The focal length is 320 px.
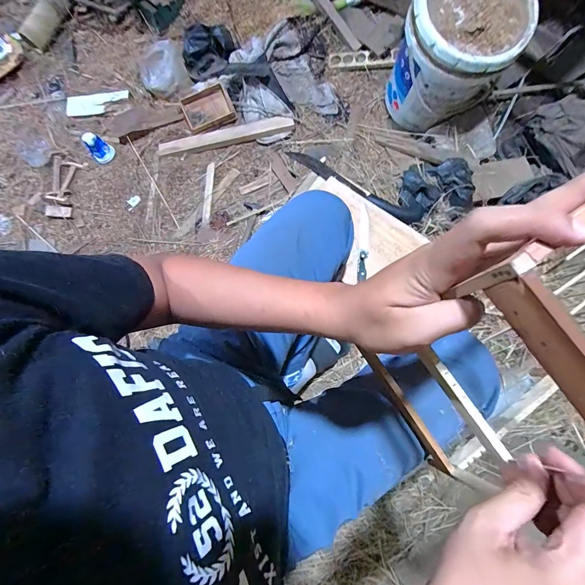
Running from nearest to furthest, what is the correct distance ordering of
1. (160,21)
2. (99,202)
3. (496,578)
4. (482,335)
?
(496,578) → (482,335) → (99,202) → (160,21)

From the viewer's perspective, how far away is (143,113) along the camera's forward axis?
1088 millimetres

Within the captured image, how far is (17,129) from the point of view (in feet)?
3.593

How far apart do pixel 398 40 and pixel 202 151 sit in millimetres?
797

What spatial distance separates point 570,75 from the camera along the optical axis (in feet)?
3.870

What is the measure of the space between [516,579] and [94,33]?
1685mm

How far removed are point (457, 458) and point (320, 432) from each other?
0.179 m

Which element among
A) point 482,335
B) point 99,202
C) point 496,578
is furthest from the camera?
point 99,202

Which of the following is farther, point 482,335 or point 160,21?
point 160,21

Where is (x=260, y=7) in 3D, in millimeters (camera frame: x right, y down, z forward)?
(-116, -1042, 1182)

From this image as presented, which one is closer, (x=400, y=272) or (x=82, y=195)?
(x=400, y=272)

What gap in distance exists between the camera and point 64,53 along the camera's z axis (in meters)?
1.145

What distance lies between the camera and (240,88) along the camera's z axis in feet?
3.602

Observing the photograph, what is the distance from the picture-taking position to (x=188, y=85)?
111.2cm

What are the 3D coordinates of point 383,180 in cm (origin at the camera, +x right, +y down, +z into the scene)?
(29.5, -36.4, 105.3)

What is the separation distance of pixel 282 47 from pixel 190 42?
0.997ft

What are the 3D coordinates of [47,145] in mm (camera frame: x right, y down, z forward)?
(-831, -499, 1093)

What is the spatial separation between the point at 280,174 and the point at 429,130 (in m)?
0.532

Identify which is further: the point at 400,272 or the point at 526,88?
the point at 526,88

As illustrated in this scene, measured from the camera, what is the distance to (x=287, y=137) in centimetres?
107.8

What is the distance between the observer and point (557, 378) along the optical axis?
0.571 feet

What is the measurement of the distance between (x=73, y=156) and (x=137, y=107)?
266 millimetres

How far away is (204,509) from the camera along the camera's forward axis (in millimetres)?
208
